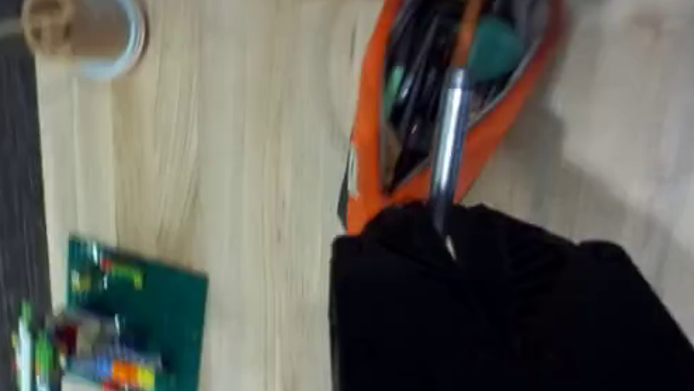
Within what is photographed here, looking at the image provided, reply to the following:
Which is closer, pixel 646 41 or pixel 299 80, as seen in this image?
pixel 646 41

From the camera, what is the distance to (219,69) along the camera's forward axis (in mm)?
435

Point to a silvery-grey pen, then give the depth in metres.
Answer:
(450, 145), 0.201 metres

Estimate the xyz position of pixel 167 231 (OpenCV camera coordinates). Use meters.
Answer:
(-0.173, 0.035, 0.488)

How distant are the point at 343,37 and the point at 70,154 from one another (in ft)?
0.980

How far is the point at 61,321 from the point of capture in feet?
1.554

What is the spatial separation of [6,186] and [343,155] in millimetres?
1636

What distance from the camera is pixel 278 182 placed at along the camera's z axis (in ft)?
1.467

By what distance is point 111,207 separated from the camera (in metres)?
0.498

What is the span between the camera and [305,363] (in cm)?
48.3

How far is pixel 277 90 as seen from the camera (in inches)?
16.84

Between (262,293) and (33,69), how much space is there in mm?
1427

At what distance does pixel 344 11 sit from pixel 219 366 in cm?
35.5

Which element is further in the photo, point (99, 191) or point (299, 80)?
point (99, 191)

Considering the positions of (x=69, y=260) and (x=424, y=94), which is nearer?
(x=424, y=94)

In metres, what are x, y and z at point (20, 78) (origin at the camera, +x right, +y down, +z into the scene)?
(-1.007, -0.361, 1.521)

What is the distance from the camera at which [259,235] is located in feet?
1.523

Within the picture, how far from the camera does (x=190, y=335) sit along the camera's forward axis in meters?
0.506
